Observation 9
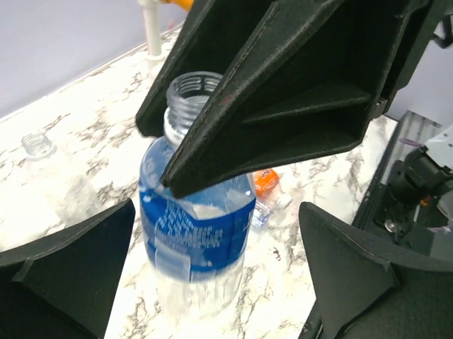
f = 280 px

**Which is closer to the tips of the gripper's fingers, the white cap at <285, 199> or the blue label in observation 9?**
the blue label

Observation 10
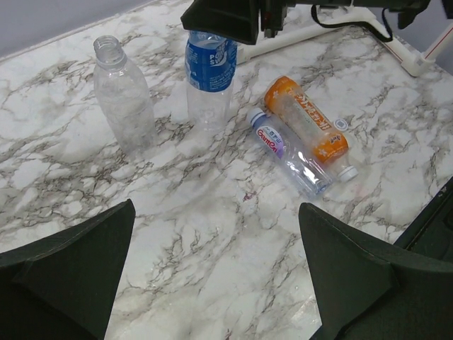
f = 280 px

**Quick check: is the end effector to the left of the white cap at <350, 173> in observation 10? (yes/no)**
yes

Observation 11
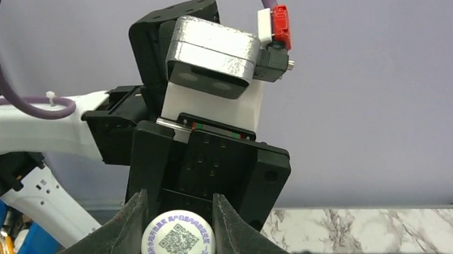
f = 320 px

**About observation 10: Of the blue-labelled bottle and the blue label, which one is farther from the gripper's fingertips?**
the blue-labelled bottle

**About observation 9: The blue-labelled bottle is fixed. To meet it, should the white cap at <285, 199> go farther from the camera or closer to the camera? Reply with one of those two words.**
closer

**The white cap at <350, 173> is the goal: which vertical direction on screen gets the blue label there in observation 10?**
down

